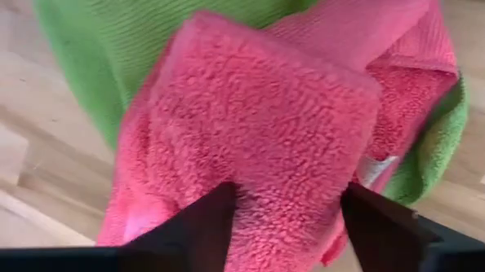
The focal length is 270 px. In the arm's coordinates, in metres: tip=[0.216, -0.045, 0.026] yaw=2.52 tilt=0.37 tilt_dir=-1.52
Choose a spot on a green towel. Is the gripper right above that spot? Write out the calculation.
Green towel: at (418, 174)
Where the gripper would land: (292, 191)
Offset right in the image ≈ 0.055 m
Offset up in the image ≈ 0.005 m
Image right, in the arm's axes = (cos(yaw), sin(yaw)) = (cos(2.52), sin(2.52)) = (-0.813, 0.582)
Image up, in the arm's axes = (-sin(yaw), cos(yaw)) = (-0.582, -0.813)
Move = offset right × image right + offset up × image up = 0.055 × (-0.813, 0.582) + 0.005 × (-0.582, -0.813) = (-0.048, 0.028) m
Goal = tip + move = (0.216, -0.045) + (-0.048, 0.028) = (0.168, -0.017) m
Distance to move = √((-0.048)² + 0.028²) = 0.056 m
Lined up (within 0.02 m)? 0.056 ≥ 0.02, so no
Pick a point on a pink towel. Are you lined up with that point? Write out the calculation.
Pink towel: at (253, 114)
Where the gripper would land: (292, 191)
Offset right in the image ≈ -0.011 m
Offset up in the image ≈ 0.031 m
Image right, in the arm's axes = (cos(yaw), sin(yaw)) = (cos(2.52), sin(2.52)) = (-0.813, 0.582)
Image up, in the arm's axes = (-sin(yaw), cos(yaw)) = (-0.582, -0.813)
Move = offset right × image right + offset up × image up = -0.011 × (-0.813, 0.582) + 0.031 × (-0.582, -0.813) = (-0.009, -0.032) m
Goal = tip + move = (0.216, -0.045) + (-0.009, -0.032) = (0.207, -0.077) m
Distance to move = √((-0.009)² + (-0.032)²) = 0.033 m
Lined up (within 0.02 m)? 0.033 ≥ 0.02, so no
